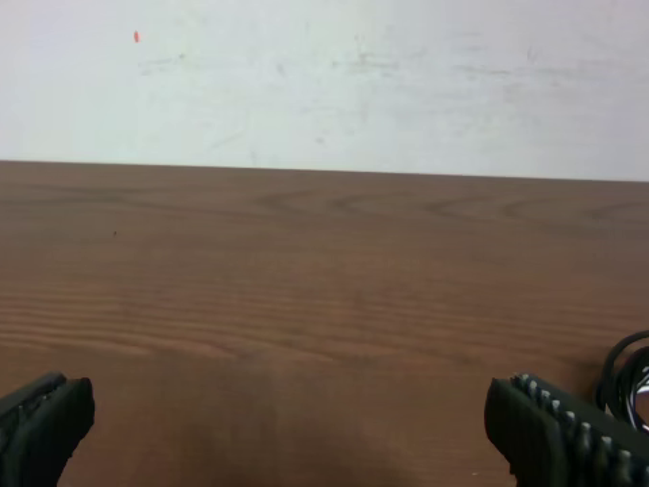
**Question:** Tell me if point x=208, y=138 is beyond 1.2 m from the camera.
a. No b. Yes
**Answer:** a

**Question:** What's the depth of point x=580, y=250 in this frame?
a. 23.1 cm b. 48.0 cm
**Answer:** b

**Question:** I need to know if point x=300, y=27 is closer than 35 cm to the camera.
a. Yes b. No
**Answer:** b

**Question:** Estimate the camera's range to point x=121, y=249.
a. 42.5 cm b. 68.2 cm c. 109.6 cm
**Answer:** a

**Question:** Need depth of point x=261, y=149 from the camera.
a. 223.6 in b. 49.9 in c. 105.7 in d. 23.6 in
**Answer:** d

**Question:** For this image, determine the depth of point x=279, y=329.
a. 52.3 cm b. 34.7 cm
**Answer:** b

